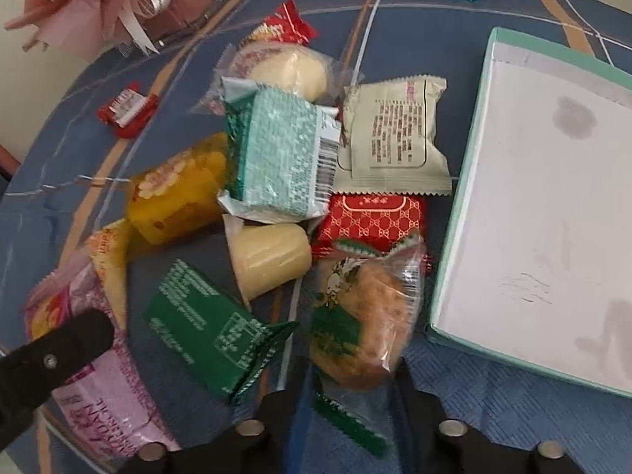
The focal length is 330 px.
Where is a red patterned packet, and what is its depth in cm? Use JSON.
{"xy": [373, 223], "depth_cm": 15.9}
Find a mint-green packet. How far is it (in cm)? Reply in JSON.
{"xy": [282, 158], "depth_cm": 13.9}
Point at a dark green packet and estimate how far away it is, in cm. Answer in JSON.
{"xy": [212, 330], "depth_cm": 14.1}
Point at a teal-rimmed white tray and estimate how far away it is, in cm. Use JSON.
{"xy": [604, 233], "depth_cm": 14.2}
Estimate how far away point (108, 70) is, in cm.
37.3
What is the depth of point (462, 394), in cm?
13.5
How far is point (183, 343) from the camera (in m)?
0.143
